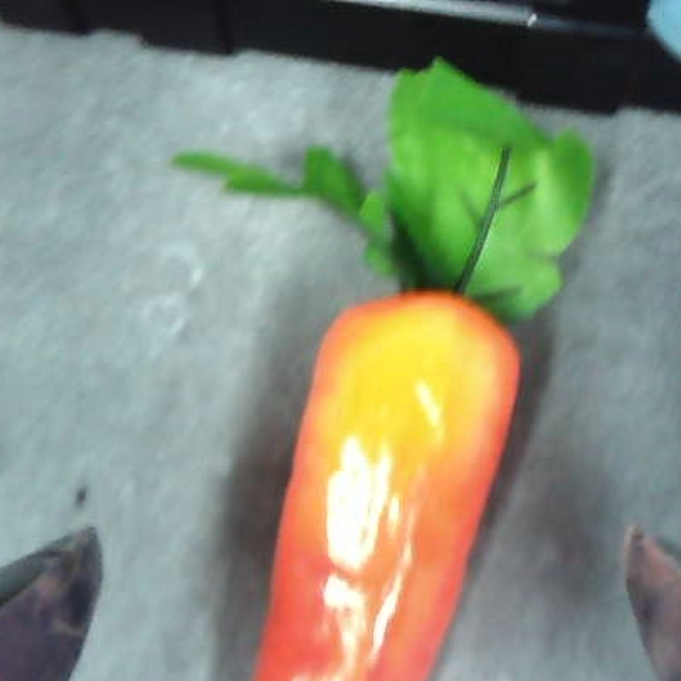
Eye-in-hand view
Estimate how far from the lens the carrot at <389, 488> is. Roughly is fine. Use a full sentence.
The estimated depth of the carrot at <389, 488> from the camera is 0.13 meters.
